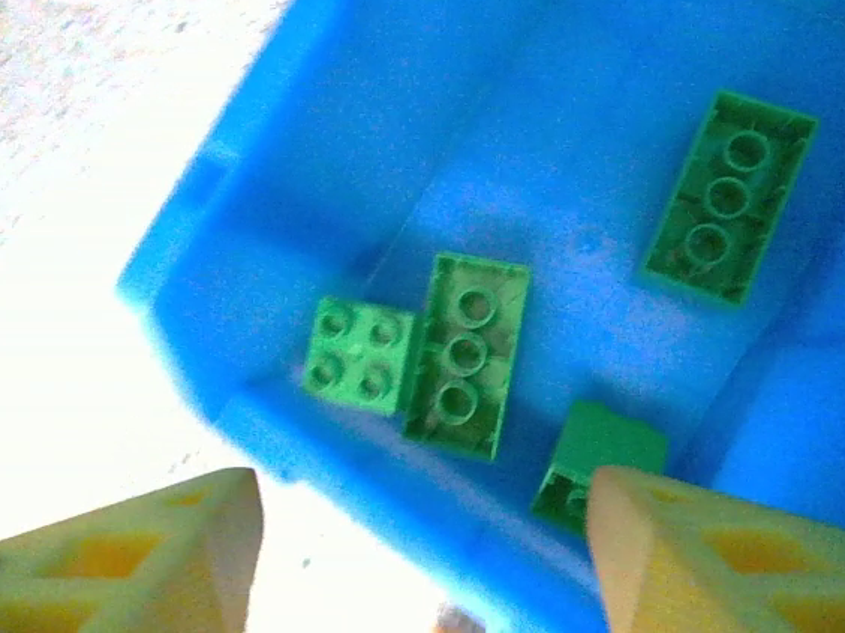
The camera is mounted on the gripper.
The lateral shift required before the jaws line up with the small green brick located at x=358, y=367 is 1.9 cm to the left.
For the fingertips to be even with the small green brick located at x=358, y=367, the arm must advance 8.3 cm.
